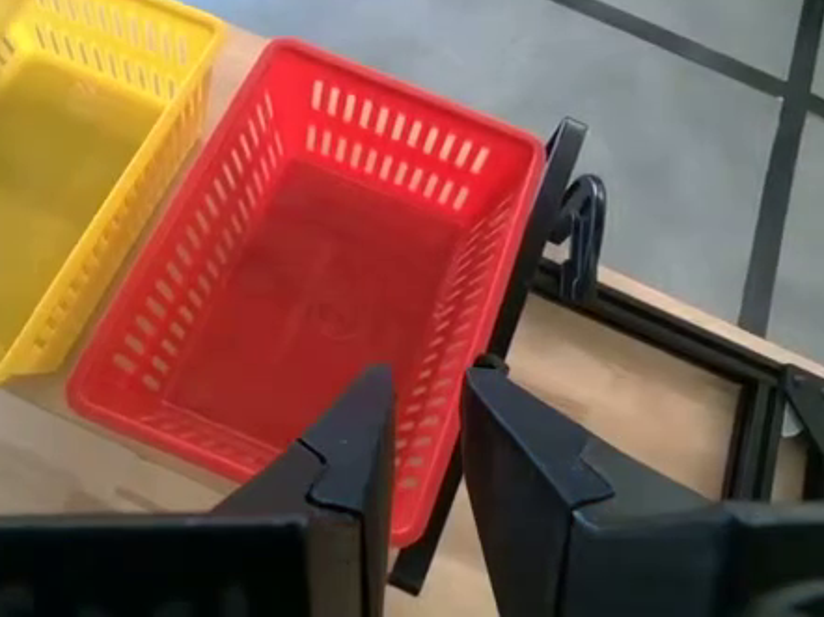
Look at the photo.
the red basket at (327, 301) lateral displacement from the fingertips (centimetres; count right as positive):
-2.9
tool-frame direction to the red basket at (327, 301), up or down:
down
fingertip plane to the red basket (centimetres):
14.0
